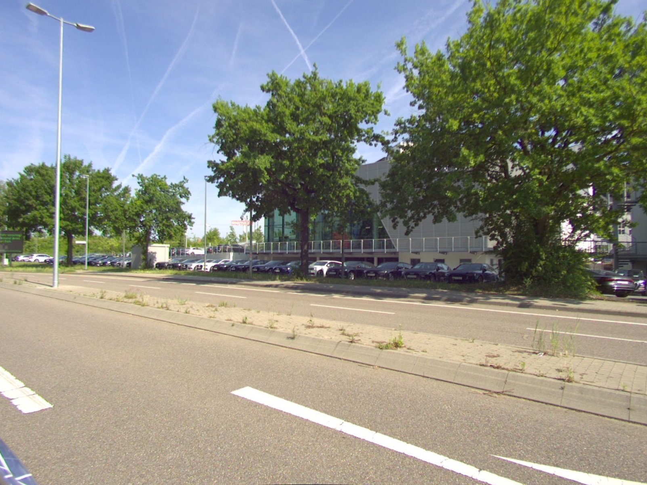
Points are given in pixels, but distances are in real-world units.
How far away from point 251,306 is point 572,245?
552 inches

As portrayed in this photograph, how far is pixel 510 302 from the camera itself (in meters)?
13.9

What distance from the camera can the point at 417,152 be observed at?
1561 cm

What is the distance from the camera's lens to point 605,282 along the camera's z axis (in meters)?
19.7

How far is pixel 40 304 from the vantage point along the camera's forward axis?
11.5 metres

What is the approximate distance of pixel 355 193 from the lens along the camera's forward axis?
2099 cm

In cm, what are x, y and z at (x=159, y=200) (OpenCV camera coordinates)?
(-1454, -360, 3521)

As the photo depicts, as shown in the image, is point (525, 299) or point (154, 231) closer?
point (525, 299)

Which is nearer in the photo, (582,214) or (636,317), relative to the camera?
(636,317)

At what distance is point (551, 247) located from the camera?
16.1 meters

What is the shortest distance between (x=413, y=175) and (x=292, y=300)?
6.78 meters

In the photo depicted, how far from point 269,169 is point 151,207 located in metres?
19.6

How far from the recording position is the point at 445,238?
1497 inches

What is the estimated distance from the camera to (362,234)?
63214mm

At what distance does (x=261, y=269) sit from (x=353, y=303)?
1823 centimetres

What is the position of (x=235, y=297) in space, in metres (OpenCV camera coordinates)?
(-3.24, 1.97, 14.77)

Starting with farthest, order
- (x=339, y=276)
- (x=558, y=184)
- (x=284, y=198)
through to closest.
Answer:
1. (x=339, y=276)
2. (x=284, y=198)
3. (x=558, y=184)

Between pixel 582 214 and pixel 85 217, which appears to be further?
pixel 85 217

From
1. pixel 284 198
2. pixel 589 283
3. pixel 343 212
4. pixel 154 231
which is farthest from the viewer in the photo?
pixel 154 231

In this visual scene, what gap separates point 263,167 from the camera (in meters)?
18.5

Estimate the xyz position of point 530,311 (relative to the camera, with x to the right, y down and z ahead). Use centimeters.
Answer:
(616, 199, 1225)

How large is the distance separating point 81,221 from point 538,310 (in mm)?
57556

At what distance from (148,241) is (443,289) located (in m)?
29.7
